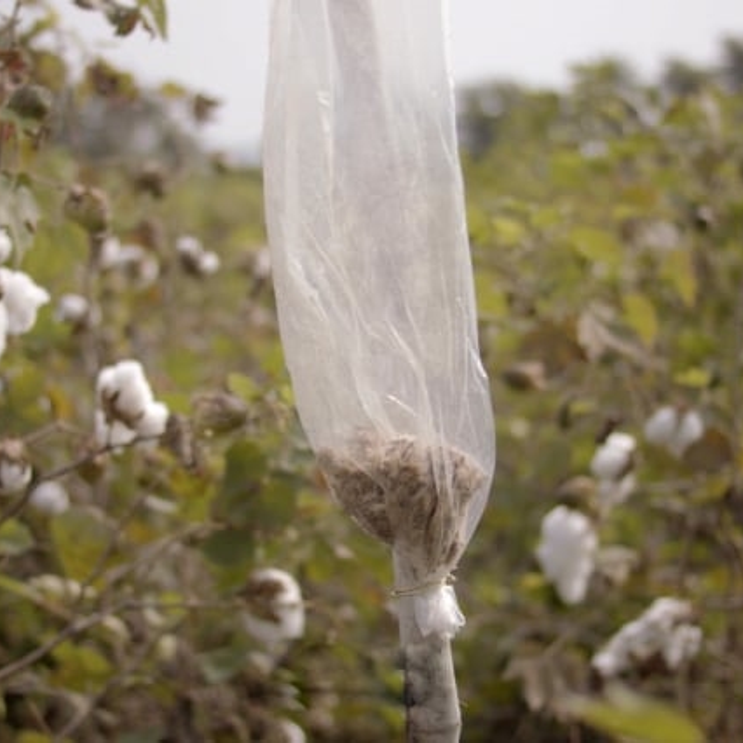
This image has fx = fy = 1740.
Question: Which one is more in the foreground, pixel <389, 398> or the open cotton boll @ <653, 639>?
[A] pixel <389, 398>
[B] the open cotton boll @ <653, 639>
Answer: [A]

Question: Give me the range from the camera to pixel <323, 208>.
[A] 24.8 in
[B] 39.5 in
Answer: [B]

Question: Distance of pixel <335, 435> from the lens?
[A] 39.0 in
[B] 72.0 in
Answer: [A]

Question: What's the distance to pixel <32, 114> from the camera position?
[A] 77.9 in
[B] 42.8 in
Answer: [B]

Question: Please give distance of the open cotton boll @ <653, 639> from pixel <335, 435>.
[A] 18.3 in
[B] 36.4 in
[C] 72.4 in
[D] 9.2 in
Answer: [A]

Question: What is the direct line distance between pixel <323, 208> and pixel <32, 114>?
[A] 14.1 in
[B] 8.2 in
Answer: [B]

